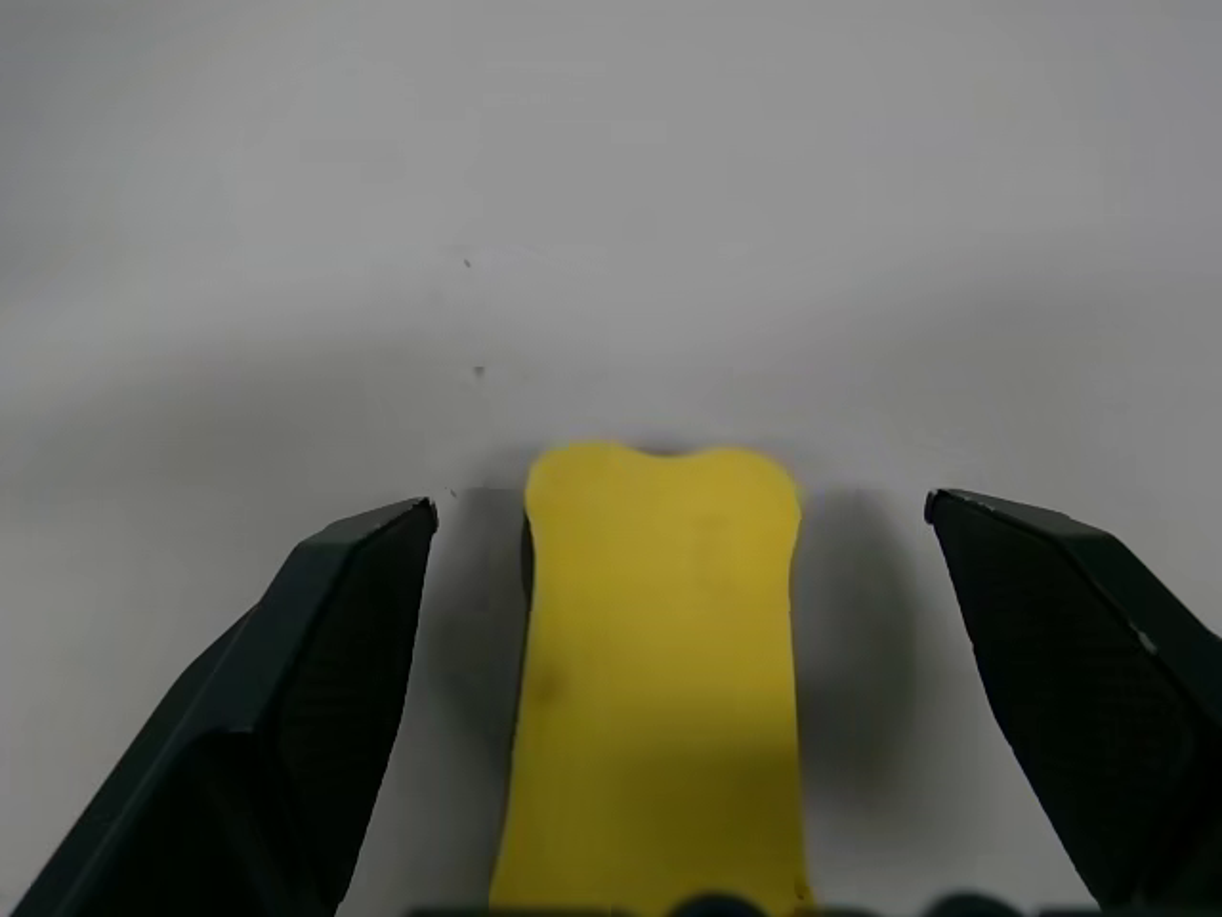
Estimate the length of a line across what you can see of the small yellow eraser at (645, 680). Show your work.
Real size ≈ 3.5 cm
Edges: (522, 677), (795, 684)
Size in the image = √((795 - 522)² + (684 - 677)²) = 273 px
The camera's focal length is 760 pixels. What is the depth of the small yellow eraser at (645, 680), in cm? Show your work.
Distance from the camera = focal length × real size / size in the image = 760 × 3.5 / 273 = 9.7 cm
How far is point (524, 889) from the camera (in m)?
0.082
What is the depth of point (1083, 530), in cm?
7.7
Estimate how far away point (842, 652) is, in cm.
11.3
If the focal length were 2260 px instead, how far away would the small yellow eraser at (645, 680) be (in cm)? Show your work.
Distance from the camera = focal length × real size / size in the image = 2260 × 3.5 / 273 = 29.0 cm
